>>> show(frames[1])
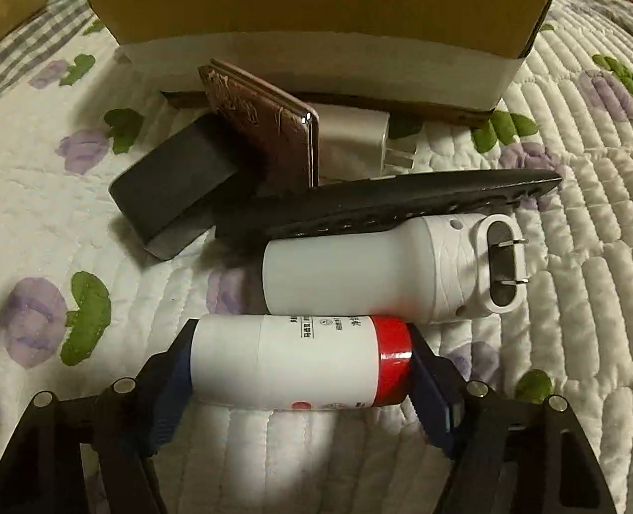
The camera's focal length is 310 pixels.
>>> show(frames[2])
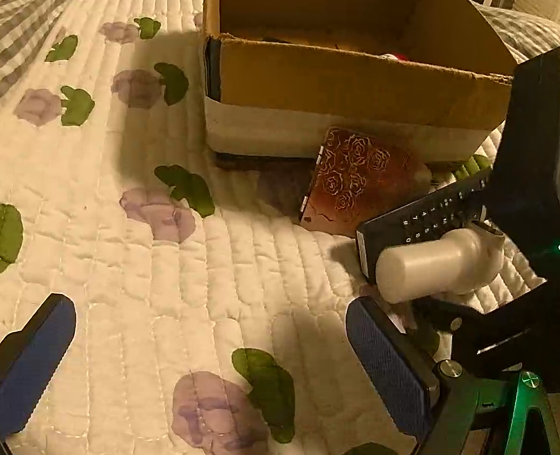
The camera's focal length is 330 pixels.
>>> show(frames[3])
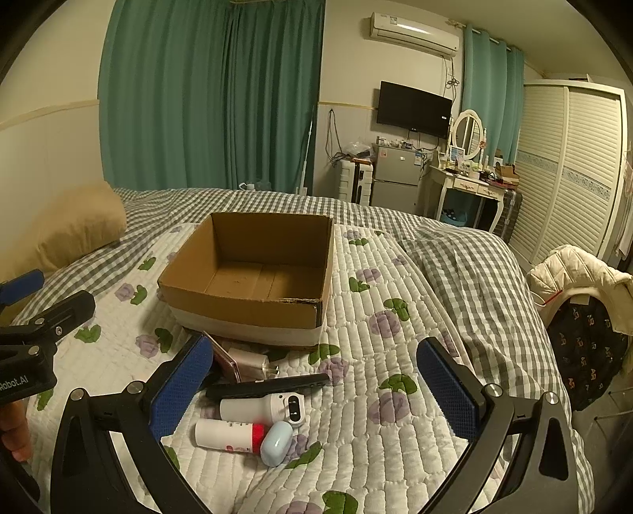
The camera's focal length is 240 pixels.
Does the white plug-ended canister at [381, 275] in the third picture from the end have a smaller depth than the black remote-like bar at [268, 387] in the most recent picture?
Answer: yes
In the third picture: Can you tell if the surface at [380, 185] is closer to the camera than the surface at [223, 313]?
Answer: no
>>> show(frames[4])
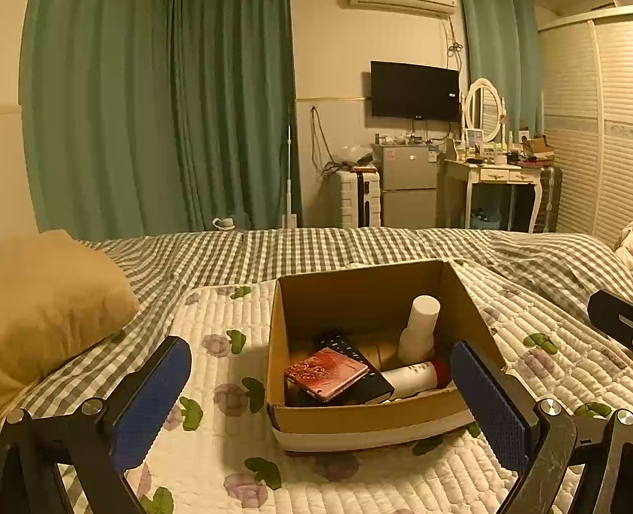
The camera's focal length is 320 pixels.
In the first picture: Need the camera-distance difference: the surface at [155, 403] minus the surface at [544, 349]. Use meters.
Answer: -0.034 m
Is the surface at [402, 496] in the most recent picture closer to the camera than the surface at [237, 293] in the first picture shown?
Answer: no
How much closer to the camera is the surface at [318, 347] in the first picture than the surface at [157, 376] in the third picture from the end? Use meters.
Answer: 0.032 m
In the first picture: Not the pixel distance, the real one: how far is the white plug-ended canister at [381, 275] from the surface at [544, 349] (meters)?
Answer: 0.083 m
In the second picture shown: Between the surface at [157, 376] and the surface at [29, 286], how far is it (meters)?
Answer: 0.065 m
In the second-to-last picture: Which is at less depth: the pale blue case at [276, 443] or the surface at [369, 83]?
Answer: the pale blue case at [276, 443]
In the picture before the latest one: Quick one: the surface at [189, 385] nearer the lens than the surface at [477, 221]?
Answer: yes
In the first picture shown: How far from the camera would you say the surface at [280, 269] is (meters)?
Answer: 0.105 m
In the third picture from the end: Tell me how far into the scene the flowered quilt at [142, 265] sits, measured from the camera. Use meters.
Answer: 0.153 m
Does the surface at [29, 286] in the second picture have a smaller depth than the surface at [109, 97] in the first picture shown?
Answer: yes
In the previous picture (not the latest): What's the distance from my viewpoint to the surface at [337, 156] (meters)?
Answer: 2.198 m
